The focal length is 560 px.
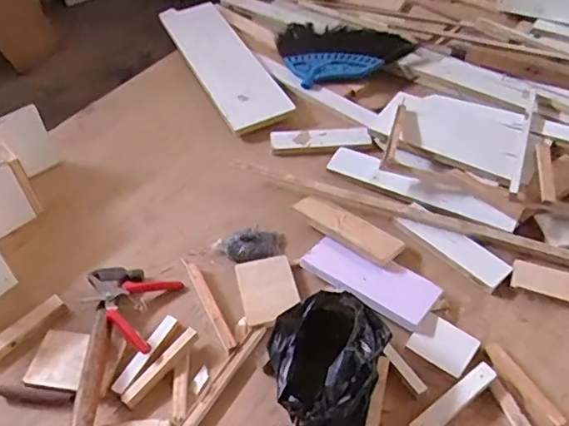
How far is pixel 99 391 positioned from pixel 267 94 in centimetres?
70.1

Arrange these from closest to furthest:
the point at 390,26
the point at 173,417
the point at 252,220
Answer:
1. the point at 173,417
2. the point at 252,220
3. the point at 390,26

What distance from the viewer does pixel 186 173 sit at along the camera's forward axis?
3.642 feet

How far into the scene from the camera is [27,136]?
40.36 inches

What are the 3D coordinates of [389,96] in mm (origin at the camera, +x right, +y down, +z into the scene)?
(232, -257, 1230)

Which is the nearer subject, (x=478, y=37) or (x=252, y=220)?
(x=252, y=220)

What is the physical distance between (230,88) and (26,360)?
688mm

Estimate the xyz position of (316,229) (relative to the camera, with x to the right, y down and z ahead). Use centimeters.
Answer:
(5.6, 2.8, 96.0)

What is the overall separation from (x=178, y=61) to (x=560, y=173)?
0.881 meters

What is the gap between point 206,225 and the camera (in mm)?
1009

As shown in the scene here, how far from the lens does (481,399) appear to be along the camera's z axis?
78.0 centimetres

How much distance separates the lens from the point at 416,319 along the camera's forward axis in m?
0.870

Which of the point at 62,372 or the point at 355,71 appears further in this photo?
the point at 355,71

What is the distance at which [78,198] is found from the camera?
42.48 inches

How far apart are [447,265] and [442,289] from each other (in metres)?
0.044

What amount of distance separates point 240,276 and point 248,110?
0.441m

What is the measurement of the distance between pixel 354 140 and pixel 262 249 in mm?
320

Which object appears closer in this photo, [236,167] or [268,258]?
[268,258]

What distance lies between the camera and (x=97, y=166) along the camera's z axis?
1.144 meters

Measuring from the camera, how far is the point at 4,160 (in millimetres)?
935

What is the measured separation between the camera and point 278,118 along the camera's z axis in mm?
1176

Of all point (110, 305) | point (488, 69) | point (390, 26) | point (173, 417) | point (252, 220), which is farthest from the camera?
point (390, 26)

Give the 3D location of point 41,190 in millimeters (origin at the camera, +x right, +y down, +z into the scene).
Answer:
(-476, -43, 1086)
